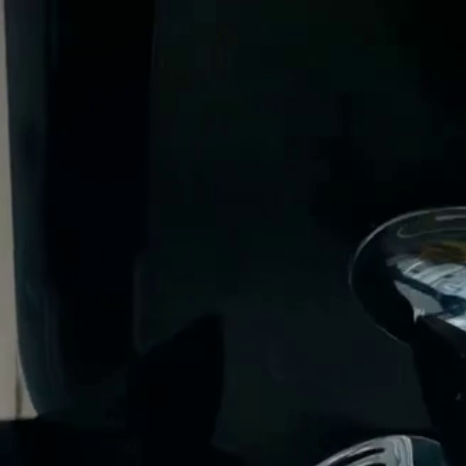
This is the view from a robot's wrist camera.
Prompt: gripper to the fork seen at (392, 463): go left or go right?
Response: Right

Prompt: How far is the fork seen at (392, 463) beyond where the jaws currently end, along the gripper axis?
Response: 0.5 in

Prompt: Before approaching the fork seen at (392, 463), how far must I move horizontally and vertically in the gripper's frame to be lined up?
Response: 0.8 in to the right / 2.0 in down

